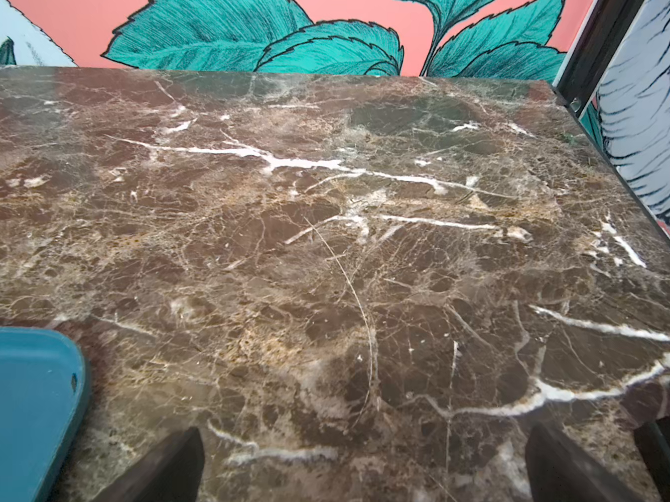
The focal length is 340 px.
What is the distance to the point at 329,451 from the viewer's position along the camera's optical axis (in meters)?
0.141

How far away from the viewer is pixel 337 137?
0.900 ft

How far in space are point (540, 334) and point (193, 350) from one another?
0.588ft

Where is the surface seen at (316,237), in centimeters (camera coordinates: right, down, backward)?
(-1.1, -0.8, -21.2)

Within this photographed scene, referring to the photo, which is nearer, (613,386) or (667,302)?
(613,386)

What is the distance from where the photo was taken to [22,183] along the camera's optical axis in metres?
0.238

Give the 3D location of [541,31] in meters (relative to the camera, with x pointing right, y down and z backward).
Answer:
(0.234, -0.231, -0.365)

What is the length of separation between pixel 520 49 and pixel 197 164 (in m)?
0.374

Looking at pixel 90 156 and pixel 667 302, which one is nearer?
pixel 667 302

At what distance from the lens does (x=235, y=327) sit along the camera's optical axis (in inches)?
6.90

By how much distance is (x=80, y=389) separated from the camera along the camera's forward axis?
0.479 feet

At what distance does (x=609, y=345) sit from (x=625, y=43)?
0.351 metres

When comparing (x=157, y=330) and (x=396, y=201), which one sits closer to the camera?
(x=157, y=330)

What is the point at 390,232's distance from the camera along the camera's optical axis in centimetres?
21.4

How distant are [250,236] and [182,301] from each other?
0.170 feet

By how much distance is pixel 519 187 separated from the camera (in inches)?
9.47

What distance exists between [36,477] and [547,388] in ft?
0.713

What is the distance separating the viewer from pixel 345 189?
0.780ft

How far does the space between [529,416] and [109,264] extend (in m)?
0.231

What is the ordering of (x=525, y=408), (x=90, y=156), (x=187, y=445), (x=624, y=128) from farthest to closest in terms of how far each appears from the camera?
(x=624, y=128)
(x=90, y=156)
(x=525, y=408)
(x=187, y=445)

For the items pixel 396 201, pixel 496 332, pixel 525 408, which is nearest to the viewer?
pixel 525 408

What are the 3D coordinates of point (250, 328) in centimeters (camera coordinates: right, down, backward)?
(-4.3, 3.8, -17.5)

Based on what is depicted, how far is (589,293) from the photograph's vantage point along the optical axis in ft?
0.611
